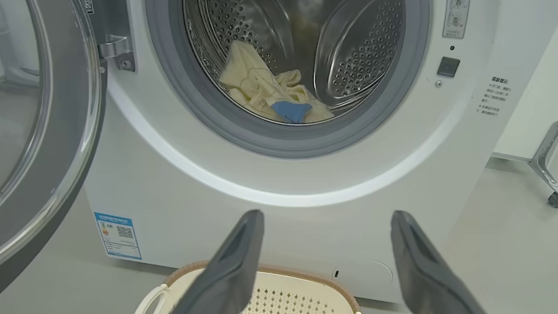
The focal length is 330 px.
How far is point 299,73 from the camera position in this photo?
0.699 m

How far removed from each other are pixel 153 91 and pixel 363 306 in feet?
1.737

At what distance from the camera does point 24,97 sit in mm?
324

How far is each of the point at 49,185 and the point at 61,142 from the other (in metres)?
0.041

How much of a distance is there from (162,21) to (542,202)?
1.223 meters

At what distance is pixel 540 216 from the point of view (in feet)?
3.051

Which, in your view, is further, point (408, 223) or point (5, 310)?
point (5, 310)

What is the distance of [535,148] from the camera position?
3.607ft

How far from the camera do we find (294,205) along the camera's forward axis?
20.37 inches

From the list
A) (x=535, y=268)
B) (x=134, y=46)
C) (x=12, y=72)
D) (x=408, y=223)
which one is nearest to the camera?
(x=408, y=223)

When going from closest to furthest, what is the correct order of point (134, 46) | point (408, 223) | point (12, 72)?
point (408, 223)
point (12, 72)
point (134, 46)

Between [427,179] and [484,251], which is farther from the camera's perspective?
[484,251]

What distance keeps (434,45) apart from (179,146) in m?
0.375

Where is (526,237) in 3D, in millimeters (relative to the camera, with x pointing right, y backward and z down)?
(707, -845, 230)

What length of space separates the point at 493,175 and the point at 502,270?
0.513 meters

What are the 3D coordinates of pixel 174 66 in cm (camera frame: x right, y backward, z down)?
(-13.1, -45.2, -11.5)

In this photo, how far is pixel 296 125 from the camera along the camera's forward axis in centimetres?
51.3

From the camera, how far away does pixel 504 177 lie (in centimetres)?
111.5

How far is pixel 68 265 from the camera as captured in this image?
0.686 m

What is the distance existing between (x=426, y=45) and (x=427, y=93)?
6.0cm

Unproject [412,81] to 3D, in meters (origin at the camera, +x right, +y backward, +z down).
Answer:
(0.166, -0.398, -0.094)

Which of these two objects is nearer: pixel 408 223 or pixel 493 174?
pixel 408 223

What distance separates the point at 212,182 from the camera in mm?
529
